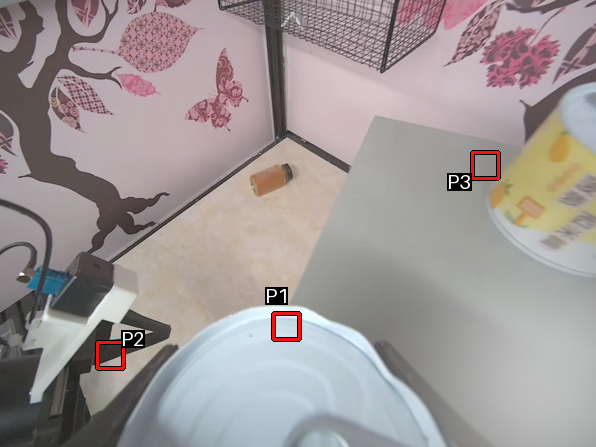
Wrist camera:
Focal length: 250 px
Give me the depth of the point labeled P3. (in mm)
200 millimeters

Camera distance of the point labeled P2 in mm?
257 millimeters

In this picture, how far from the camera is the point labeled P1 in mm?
86 millimeters

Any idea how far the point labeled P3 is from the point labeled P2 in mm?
387 millimeters

